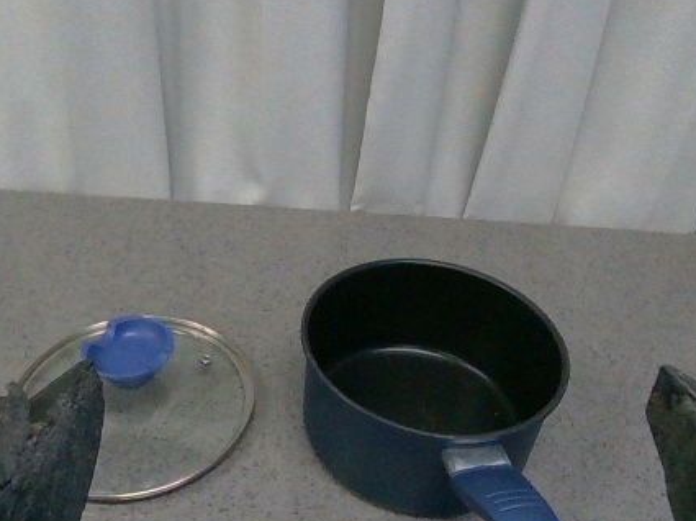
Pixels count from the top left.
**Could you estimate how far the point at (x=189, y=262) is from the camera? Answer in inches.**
approximately 24.1 in

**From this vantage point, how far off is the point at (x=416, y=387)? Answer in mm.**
approximately 492 mm

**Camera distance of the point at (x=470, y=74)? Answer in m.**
approximately 0.649 m

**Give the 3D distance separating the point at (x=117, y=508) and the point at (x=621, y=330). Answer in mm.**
approximately 441 mm

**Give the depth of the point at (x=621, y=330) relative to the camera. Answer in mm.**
approximately 590 mm

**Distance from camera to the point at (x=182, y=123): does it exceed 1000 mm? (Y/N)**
N

